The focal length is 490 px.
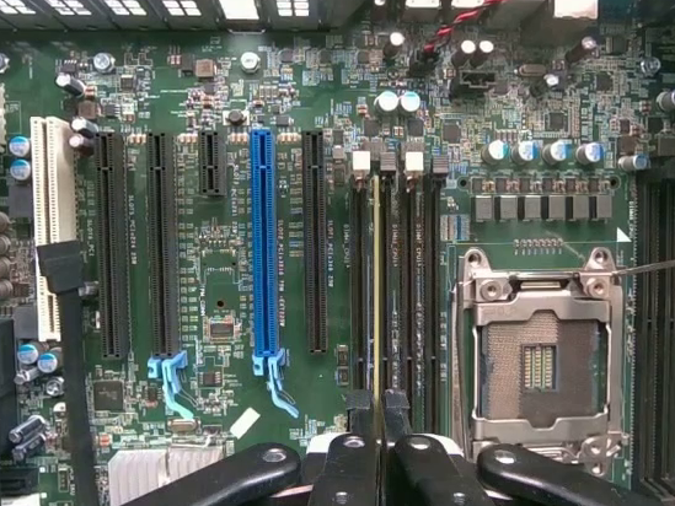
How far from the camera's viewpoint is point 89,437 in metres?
0.200

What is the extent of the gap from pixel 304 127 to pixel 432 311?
94mm

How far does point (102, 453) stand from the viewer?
20.5cm

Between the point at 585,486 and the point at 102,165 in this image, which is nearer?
the point at 585,486

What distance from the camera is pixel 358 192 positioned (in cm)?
19.8

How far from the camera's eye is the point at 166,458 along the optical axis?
20.0 centimetres

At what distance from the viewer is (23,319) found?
0.195 m

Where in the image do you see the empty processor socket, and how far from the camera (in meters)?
(541,361), 0.208 meters

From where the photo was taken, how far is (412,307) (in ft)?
0.664

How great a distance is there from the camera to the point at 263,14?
184 mm

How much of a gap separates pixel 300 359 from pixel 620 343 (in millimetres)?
139

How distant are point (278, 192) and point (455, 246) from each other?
0.078m

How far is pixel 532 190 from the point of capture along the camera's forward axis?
205 millimetres

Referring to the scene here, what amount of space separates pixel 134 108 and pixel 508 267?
0.170 metres

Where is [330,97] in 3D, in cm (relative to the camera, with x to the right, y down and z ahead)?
(-0.3, -6.5, 20.0)

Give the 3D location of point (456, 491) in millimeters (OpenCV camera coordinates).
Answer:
(22, 43, 87)

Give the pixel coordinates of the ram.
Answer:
(376, 299)
